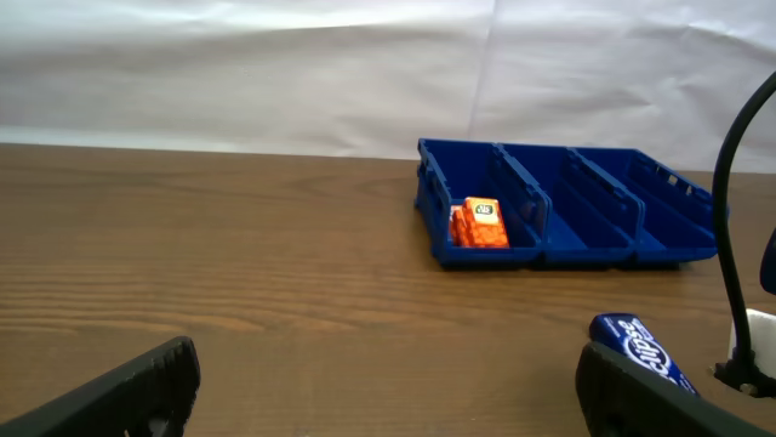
| the blue tray located at (599, 206) distance along gripper axis | 0.338 meters |
| required lateral move for the blue tray located at (599, 206) | right |
